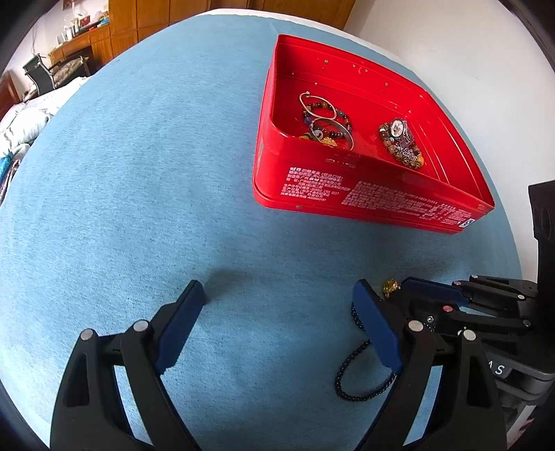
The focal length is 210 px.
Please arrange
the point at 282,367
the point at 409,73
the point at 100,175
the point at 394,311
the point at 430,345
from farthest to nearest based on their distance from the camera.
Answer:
1. the point at 409,73
2. the point at 100,175
3. the point at 282,367
4. the point at 394,311
5. the point at 430,345

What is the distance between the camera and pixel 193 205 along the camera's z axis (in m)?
0.142

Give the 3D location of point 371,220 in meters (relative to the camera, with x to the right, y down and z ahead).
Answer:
(0.078, -0.008, 0.167)

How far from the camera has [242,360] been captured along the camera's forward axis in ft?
0.350

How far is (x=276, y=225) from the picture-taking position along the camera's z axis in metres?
0.149

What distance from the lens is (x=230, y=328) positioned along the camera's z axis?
11.4 cm

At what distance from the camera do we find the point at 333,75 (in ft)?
0.785

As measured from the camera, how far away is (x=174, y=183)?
0.146 m

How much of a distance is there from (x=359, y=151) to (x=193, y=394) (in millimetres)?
255

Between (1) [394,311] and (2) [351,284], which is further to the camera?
(2) [351,284]

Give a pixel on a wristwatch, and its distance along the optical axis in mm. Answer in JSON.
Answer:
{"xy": [398, 130], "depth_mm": 215}

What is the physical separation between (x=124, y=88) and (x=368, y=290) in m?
0.363

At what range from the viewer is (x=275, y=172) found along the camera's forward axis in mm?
120

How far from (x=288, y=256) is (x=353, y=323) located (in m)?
0.065

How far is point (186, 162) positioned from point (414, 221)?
20.4cm

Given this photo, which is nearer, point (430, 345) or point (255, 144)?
point (430, 345)

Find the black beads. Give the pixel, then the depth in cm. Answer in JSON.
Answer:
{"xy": [350, 378], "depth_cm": 11.2}

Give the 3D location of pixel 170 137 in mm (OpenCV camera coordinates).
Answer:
(-99, -84, 164)

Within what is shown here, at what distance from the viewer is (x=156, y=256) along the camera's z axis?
0.400ft
